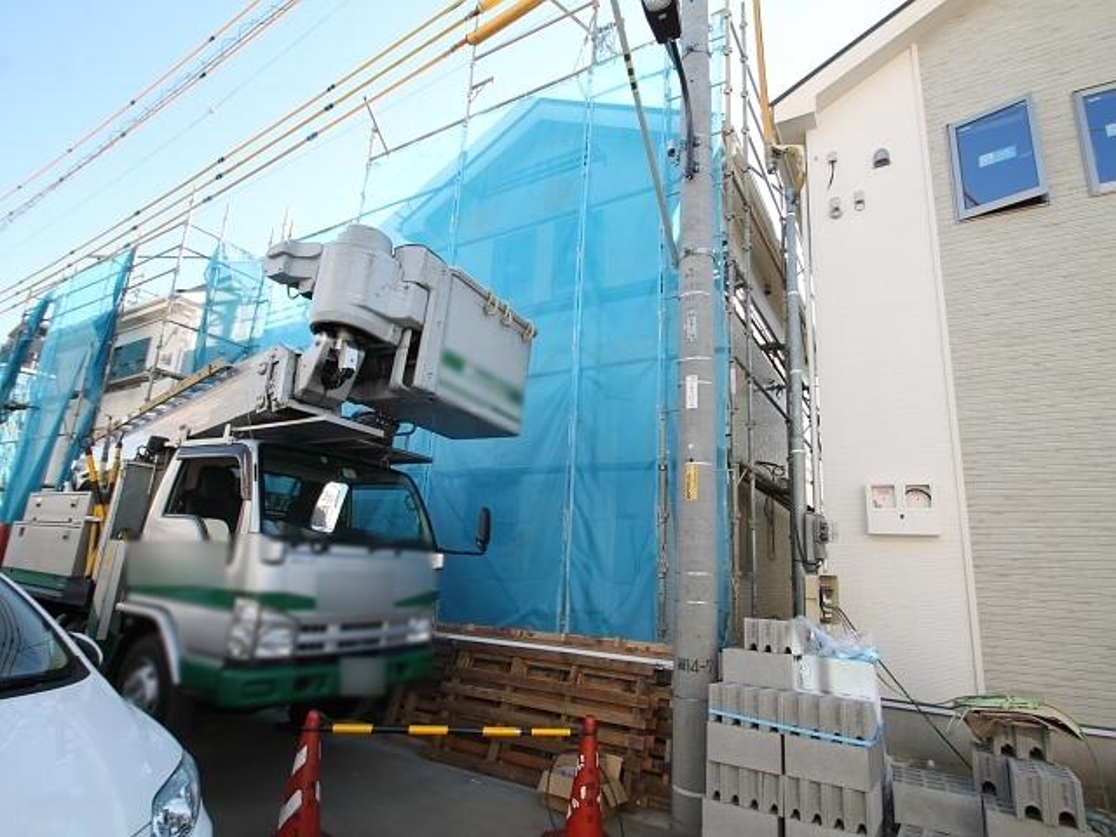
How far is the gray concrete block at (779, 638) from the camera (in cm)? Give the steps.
Opposite edges: (743, 635), (806, 637)
Actual size ≈ 36.3 cm
Size in the image = sqrt((806 - 743)^2 + (637 - 635)^2) = 63 px
Focal length ≈ 630 px
Distance = focal length * actual size / size in the image = 630 * 36.3 / 63 = 363.0 cm
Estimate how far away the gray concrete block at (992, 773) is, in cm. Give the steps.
Opposite edges: (974, 745), (1006, 802)
Actual size ≈ 34.2 cm
Size in the image = sqrt((1006 - 974)^2 + (802 - 745)^2) = 65 px
Distance = focal length * actual size / size in the image = 630 * 34.2 / 65 = 331.5 cm
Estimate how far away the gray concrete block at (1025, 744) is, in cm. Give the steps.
Opposite edges: (992, 739), (1050, 744)
Actual size ≈ 30.7 cm
Size in the image = sqrt((1050 - 992)^2 + (744 - 739)^2) = 58 px
Distance = focal length * actual size / size in the image = 630 * 30.7 / 58 = 333.5 cm
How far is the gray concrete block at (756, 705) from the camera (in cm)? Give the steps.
Opposite edges: (738, 705), (779, 705)
Actual size ≈ 22.5 cm
Size in the image = 779 - 738 = 41 px
Distance = focal length * actual size / size in the image = 630 * 22.5 / 41 = 345.7 cm
